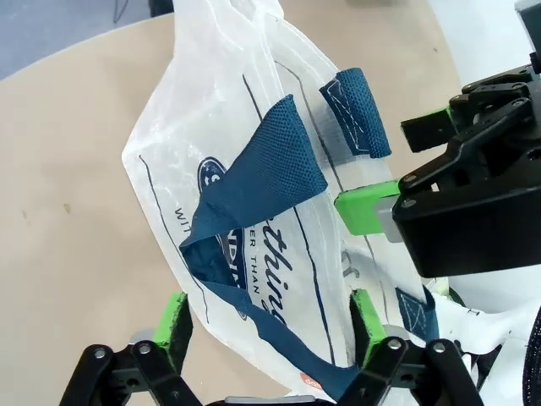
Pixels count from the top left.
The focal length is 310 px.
Question: Say the depth of the point at (446, 61). Reply in plain English.
Answer: Along the camera's viewing axis, the point at (446, 61) is 560 mm out.

Question: What's the camera depth reading for the point at (55, 129)? Reply in plain English.
Answer: From the lens, the point at (55, 129) is about 290 mm away.

Question: In this image, is the point at (172, 324) over 200 mm away from the camera?
Answer: No

Question: How far is the point at (189, 348) from where the picture was taken? Reply in plain English.
Answer: The range from the camera to the point at (189, 348) is 373 mm.

Question: Using depth, how far is the point at (490, 304) from the point at (446, 61)? Reply in plain English.
Answer: The distance from the point at (490, 304) to the point at (446, 61) is 762 mm.

